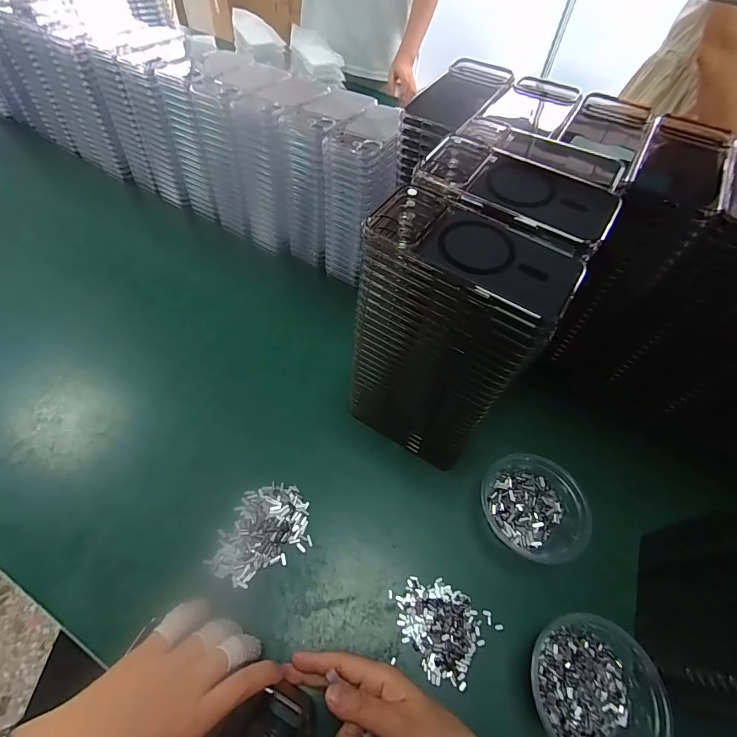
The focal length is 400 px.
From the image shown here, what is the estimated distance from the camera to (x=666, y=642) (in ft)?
1.369

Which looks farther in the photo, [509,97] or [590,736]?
[509,97]

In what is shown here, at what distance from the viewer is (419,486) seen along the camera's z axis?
1.547 ft

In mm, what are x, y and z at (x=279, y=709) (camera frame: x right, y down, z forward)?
(-70, 268, 312)

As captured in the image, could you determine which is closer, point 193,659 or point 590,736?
point 193,659

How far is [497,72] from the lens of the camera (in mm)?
485

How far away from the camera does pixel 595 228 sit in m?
0.283

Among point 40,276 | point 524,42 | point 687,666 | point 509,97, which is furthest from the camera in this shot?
point 524,42

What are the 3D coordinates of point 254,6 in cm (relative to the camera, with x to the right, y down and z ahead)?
(-38.1, -121.0, 132.7)

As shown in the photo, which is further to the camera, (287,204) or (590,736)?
(287,204)

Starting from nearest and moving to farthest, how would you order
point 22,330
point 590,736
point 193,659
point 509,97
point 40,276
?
1. point 193,659
2. point 590,736
3. point 509,97
4. point 22,330
5. point 40,276

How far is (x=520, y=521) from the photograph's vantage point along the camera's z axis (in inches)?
17.56

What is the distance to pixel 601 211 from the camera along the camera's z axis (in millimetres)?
291

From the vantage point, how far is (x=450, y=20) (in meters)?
1.274

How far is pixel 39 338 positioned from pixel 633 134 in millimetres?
784

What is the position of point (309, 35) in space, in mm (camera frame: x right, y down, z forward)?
(-153, -861, 1026)

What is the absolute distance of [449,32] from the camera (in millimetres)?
1292

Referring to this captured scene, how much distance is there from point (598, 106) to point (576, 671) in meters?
0.591

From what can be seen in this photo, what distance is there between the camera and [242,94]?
55.2 centimetres

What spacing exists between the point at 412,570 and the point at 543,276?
326mm

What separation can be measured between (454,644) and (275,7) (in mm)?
1801

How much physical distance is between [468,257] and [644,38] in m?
1.451

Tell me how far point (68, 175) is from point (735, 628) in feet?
4.062
